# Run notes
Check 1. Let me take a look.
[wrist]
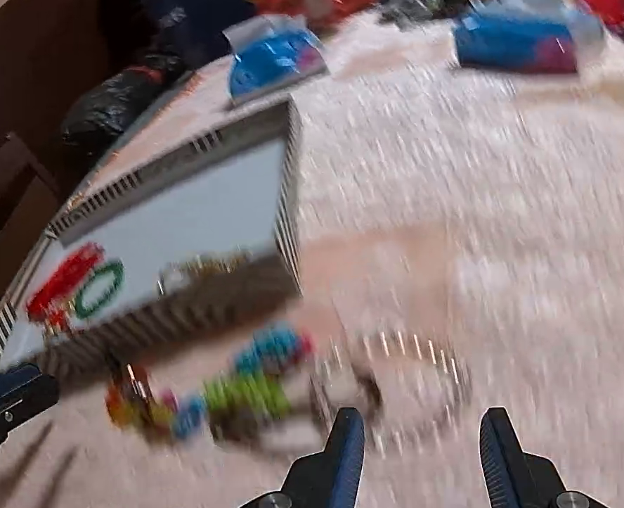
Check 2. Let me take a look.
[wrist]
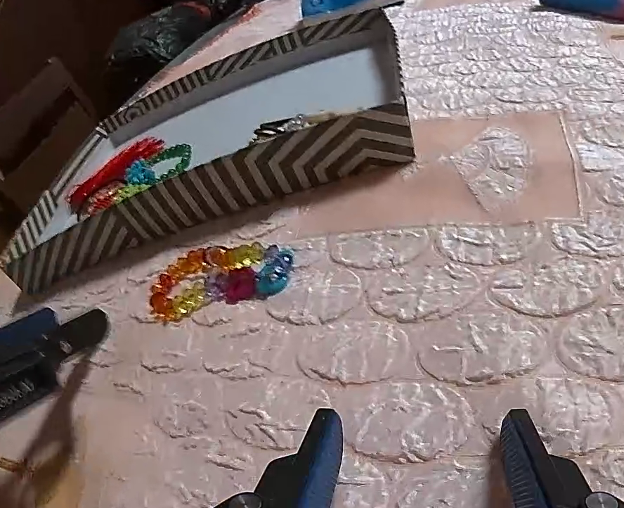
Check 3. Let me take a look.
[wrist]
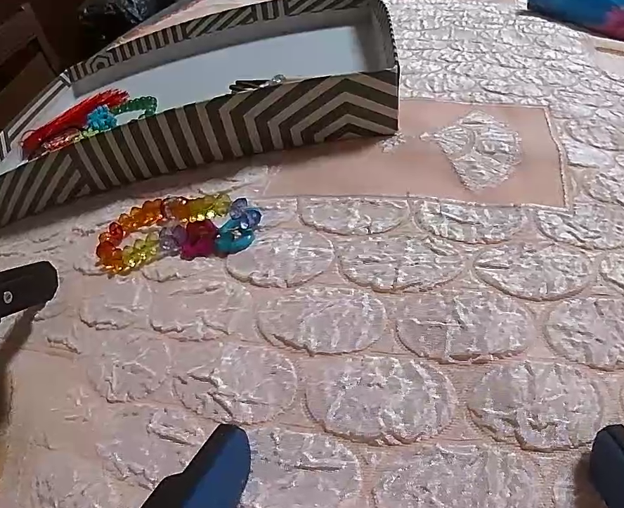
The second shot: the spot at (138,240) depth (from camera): 26.9 cm
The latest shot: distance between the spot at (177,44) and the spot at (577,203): 38.7 cm
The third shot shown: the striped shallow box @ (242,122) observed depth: 20.8 cm
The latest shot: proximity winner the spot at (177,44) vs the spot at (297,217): the spot at (297,217)
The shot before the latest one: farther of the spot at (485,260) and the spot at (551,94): the spot at (551,94)
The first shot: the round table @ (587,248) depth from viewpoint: 18.4 cm
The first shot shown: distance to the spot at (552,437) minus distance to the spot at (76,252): -31.1 cm
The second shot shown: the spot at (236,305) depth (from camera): 19.7 cm
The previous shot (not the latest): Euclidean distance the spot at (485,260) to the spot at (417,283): 2.9 cm
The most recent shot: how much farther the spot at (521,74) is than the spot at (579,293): 13.0 cm
